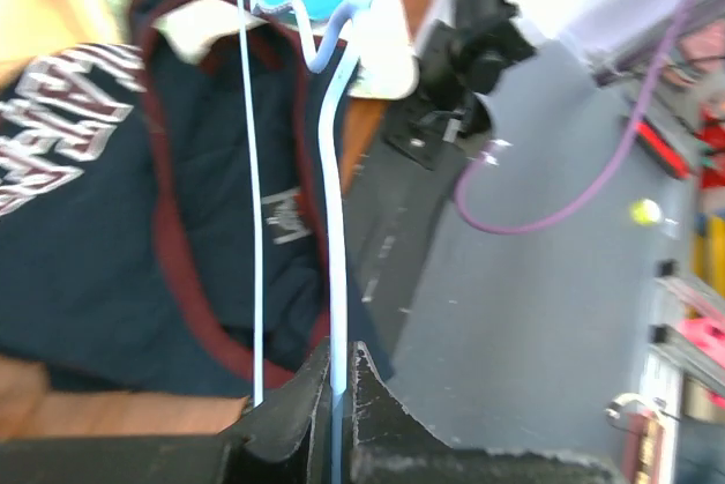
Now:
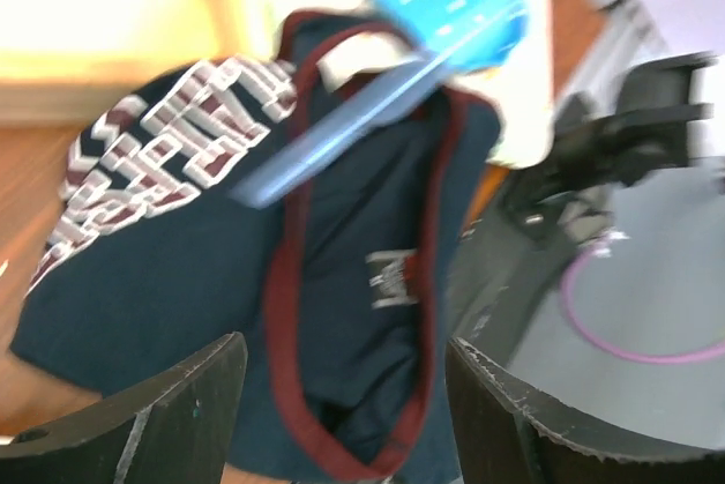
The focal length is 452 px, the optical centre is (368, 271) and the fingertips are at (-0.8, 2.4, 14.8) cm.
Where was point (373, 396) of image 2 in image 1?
[288, 318]
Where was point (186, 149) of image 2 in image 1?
[52, 136]
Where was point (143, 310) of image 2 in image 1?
[45, 274]
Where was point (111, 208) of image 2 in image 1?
out of view
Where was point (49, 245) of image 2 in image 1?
out of view
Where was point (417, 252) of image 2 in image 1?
[301, 189]
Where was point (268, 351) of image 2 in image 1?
[172, 291]
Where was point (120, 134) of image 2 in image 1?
out of view
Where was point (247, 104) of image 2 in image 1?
[105, 87]
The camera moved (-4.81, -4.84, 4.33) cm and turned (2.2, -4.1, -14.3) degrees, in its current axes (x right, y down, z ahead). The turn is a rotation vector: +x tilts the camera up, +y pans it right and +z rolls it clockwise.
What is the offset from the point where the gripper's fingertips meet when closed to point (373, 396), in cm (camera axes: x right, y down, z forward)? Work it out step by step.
Same point in image 1: (288, 318)
Lens distortion: small
Corrected for the turn = (288, 318) rotated by (-2.2, 4.1, 14.3) degrees = (309, 318)
Parallax in y = 318 − 396 = -78 px
Pixels from centre = 318 − 271 = 47 px
Depth = (focal length × move down − pixels from centre × move ahead) ÷ parallax = (452 × (-4.84) − 47 × 4.33) ÷ (-78) = (-2187.68 − 203.51) ÷ (-78) = -2391.19 ÷ (-78) = 30.7 cm
Right of the camera = (x − centre x) × depth ÷ focal length = (373 − 368) × 30.7 ÷ 452 = 0.3 cm
Down from the camera = (y − centre y) × depth ÷ focal length = (396 − 271) × 30.7 ÷ 452 = 8.5 cm
Offset = (right, down, depth) − fingertips = (0.3, 8.5, 30.7) − (-0.8, 2.4, 14.8) = (1.1, 6.1, 15.9) cm
If I closed now, would that point be between the fingertips? no
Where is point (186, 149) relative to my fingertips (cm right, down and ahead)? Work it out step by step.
Same point in image 1: (52, 136)
Lens distortion: small
Corrected for the turn = (52, 136) rotated by (-2.2, 4.1, 14.3) degrees = (139, 94)
Parallax in y = 94 − 149 = -55 px
Pixels from centre = 94 − 271 = -177 px
Depth = (focal length × move down − pixels from centre × move ahead) ÷ parallax = (452 × (-4.84) − (-177) × 4.33) ÷ (-55) = (-2187.68 − (-766.41)) ÷ (-55) = -1421.27 ÷ (-55) = 25.8 cm
Right of the camera = (x − centre x) × depth ÷ focal length = (186 − 368) × 25.8 ÷ 452 = -10.4 cm
Down from the camera = (y − centre y) × depth ÷ focal length = (149 − 271) × 25.8 ÷ 452 = -7.0 cm
Offset = (right, down, depth) − fingertips = (-10.4, -7.0, 25.8) − (-0.8, 2.4, 14.8) = (-9.6, -9.4, 11.0) cm
If I closed now, would that point be between the fingertips? no
